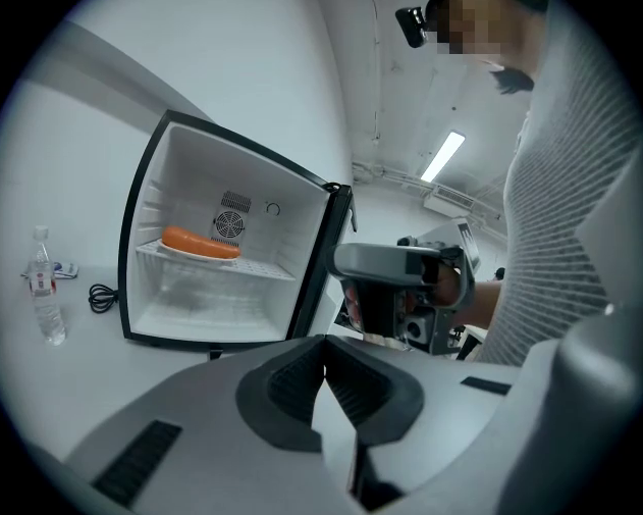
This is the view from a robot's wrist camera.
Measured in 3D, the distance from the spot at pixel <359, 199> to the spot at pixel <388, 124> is 1.75 meters.
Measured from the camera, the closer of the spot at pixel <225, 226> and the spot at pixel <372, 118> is the spot at pixel <225, 226>.
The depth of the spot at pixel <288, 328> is 0.40 meters.
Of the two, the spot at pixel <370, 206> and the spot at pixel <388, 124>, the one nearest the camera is the spot at pixel <388, 124>.
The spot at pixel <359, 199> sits 3.34 meters from the camera.
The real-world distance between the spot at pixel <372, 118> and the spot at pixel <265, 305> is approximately 2.57 meters.
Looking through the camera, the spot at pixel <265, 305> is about 0.51 meters away.
